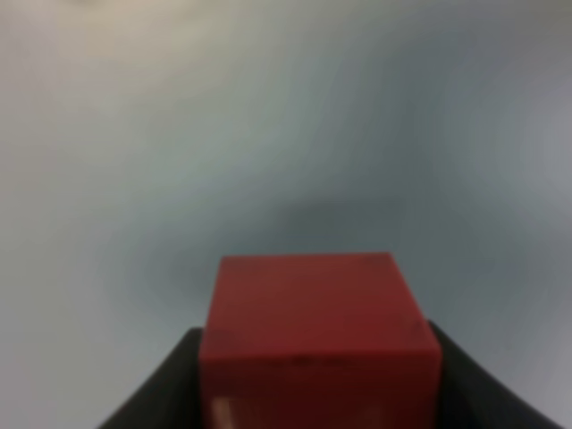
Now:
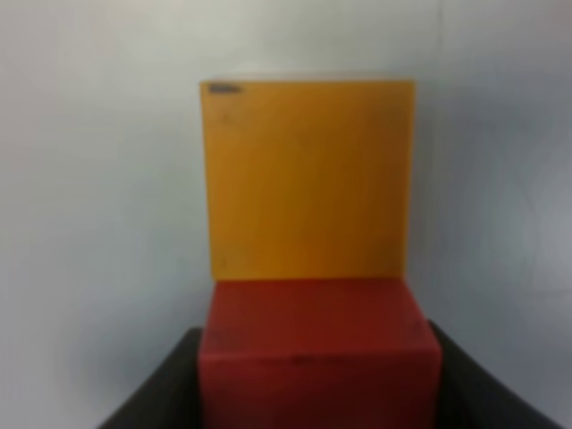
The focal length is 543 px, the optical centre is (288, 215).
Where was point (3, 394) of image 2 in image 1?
out of view
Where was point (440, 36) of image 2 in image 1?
out of view
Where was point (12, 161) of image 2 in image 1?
out of view
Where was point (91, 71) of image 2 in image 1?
out of view
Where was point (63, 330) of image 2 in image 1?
out of view
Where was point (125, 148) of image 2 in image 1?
out of view
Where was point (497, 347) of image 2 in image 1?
on the gripper
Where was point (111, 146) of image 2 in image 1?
out of view
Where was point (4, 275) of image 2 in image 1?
out of view
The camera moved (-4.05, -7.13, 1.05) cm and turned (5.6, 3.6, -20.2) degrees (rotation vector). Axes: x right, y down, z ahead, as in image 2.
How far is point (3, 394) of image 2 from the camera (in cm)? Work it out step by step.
In image 1: out of view, so can't triangulate
Depth ≈ 17.5 cm
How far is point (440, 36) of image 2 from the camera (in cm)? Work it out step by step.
In image 1: out of view, so can't triangulate
Depth ≈ 14.9 cm
